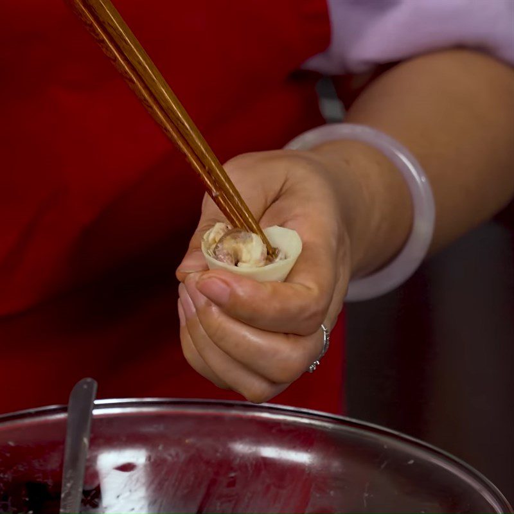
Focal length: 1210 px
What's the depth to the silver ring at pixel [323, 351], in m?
0.475 meters.
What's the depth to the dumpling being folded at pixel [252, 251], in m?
0.430 meters.
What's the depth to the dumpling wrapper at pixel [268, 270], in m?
0.426 meters.
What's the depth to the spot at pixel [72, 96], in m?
0.521 meters.
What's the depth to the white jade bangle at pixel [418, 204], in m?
0.593 meters.
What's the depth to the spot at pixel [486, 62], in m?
0.641 meters.
